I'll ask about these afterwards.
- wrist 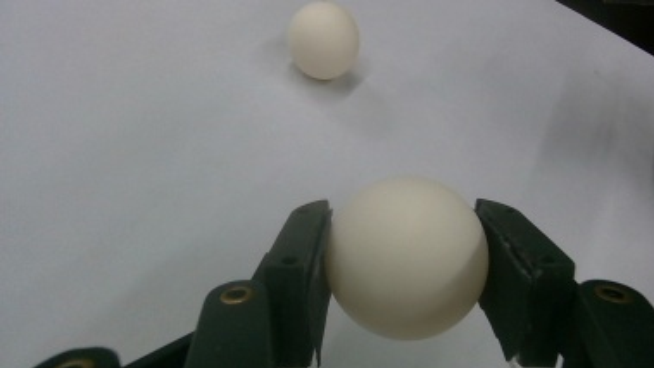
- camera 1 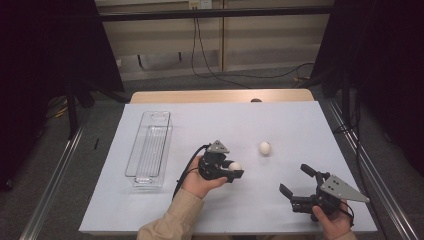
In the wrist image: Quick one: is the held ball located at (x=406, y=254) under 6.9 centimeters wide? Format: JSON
{"value": true}
